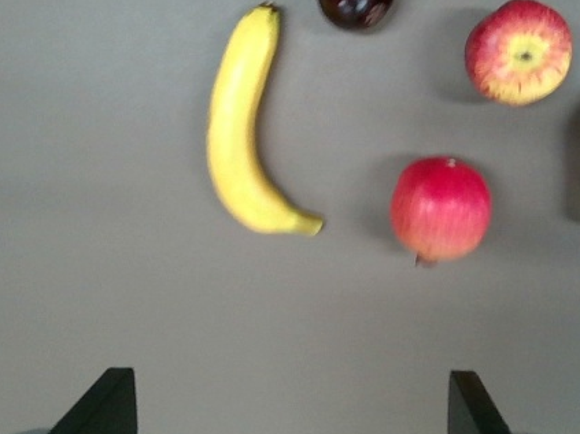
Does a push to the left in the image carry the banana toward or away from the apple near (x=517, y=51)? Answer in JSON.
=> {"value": "away from"}
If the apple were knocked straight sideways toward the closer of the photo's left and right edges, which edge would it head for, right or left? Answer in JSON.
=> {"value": "right"}
